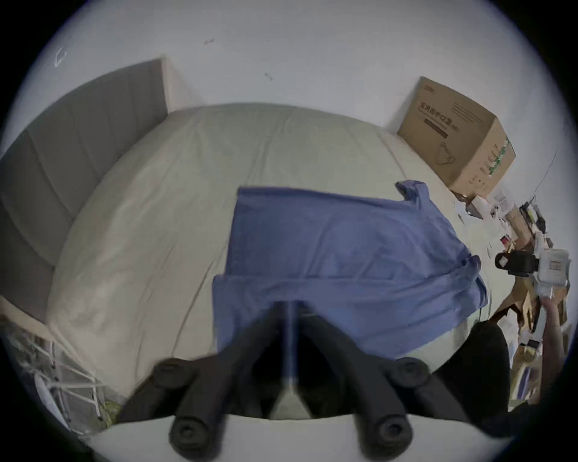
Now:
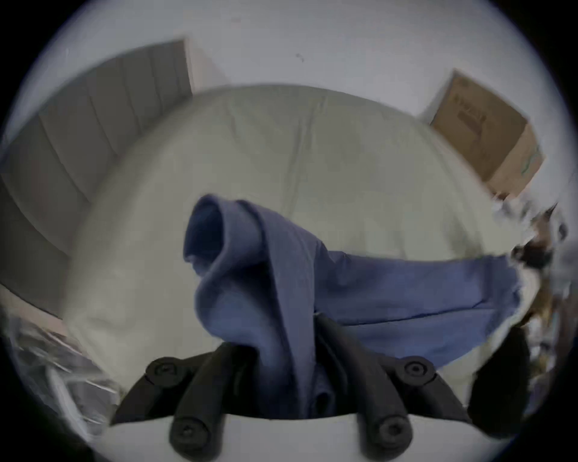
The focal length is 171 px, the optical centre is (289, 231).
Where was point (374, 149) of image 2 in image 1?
[326, 164]
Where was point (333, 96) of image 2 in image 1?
[298, 112]
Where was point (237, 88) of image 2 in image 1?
[210, 106]
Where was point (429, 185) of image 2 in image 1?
[380, 193]
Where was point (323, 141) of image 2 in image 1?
[278, 160]
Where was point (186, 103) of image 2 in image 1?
[161, 124]
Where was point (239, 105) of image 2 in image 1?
[208, 124]
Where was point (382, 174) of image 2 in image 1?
[330, 187]
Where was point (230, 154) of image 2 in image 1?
[195, 175]
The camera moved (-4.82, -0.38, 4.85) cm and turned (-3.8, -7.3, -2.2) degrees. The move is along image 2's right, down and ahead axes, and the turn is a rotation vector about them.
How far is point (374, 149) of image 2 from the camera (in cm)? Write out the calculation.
In image 1: (326, 164)
Lens distortion: too large to triangulate
Depth by eye ≈ 36.8 cm
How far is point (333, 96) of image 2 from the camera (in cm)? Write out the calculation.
In image 1: (298, 112)
Lens distortion: too large to triangulate
Depth by eye ≈ 62.6 cm
